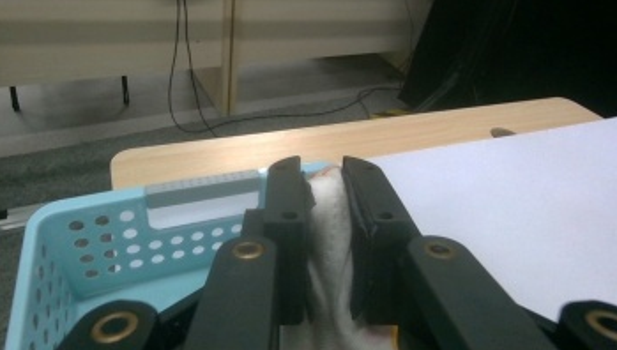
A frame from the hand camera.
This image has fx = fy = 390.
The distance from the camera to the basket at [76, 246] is 9 inches.
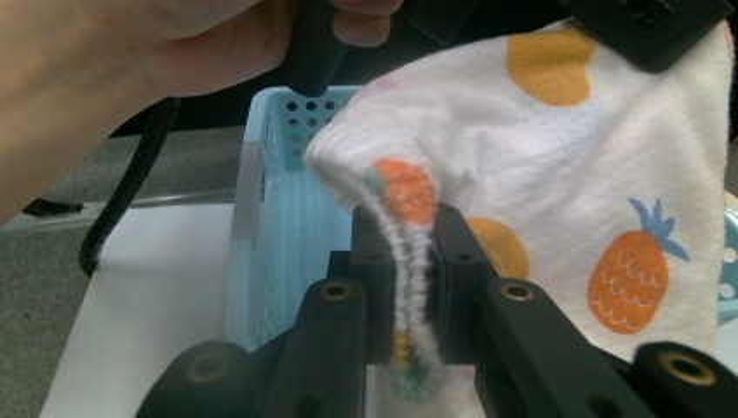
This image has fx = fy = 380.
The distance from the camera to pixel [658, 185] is 4 inches.
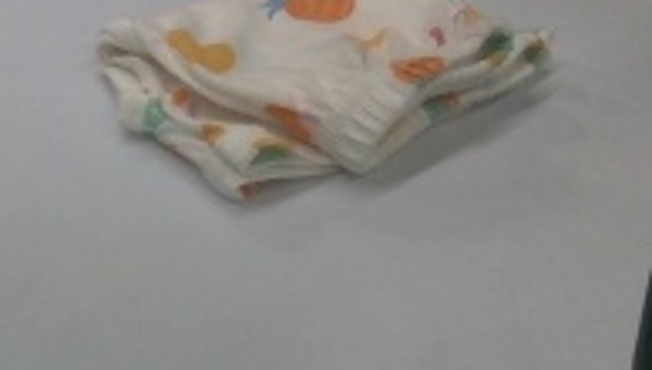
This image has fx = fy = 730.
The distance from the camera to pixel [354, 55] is 10 inches.
